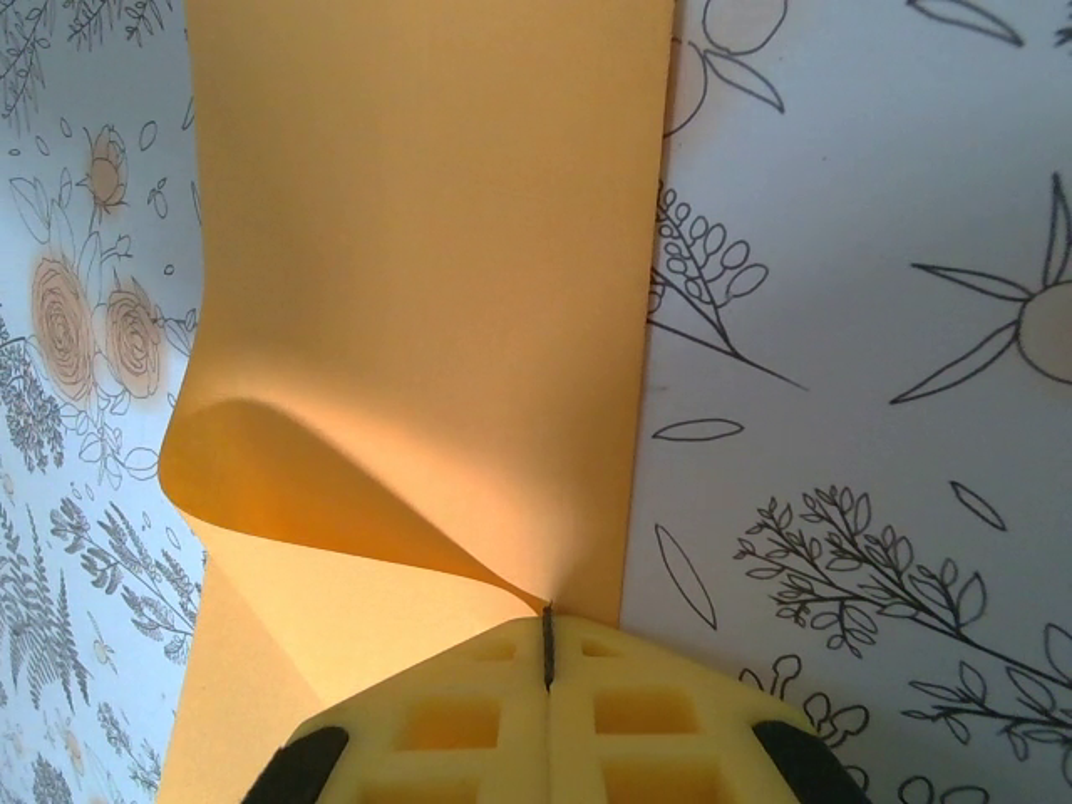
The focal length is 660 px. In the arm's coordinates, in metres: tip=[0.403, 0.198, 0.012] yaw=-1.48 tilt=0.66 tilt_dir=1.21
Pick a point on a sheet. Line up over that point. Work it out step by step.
Sheet: at (419, 252)
Going straight down, the gripper lands at: (556, 644)
Gap right in the image ≈ -0.022 m
Gap up in the image ≈ 0.056 m
Image right, in the arm's axes = (cos(yaw), sin(yaw)) = (cos(-1.48), sin(-1.48)) = (0.091, -0.996)
Image up, in the arm's axes = (-sin(yaw), cos(yaw)) = (0.996, 0.091)
Move = gap right × image right + gap up × image up = -0.022 × (0.091, -0.996) + 0.056 × (0.996, 0.091) = (0.054, 0.027) m
Target = tip + move = (0.403, 0.198) + (0.054, 0.027) = (0.457, 0.225) m
Distance to move = √(0.054² + 0.027²) = 0.060 m
Already lined up (within 0.02 m)? 0.060 ≥ 0.02, so no
